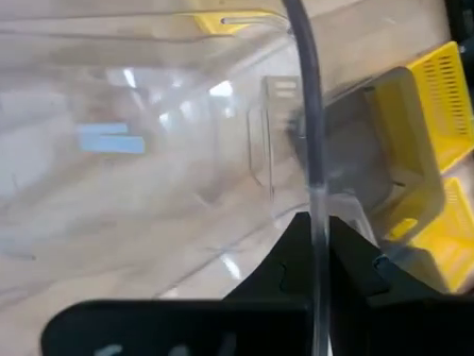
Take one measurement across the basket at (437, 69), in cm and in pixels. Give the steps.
Actual size ≈ 15.1 cm
Edges: (431, 52), (464, 157)
Size in pixels = sqrt((464 - 431)^2 + (157 - 52)^2) = 110 px
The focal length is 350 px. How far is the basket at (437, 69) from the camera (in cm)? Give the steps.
Distance = focal length * actual size / size in pixels = 350 * 15.1 / 110 = 48.0 cm
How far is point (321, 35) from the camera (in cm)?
41.7
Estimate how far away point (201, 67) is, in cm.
34.3
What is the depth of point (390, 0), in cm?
46.2
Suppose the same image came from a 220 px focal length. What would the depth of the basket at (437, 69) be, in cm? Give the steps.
Distance = focal length * actual size / size in pixels = 220 * 15.1 / 110 = 30.2 cm
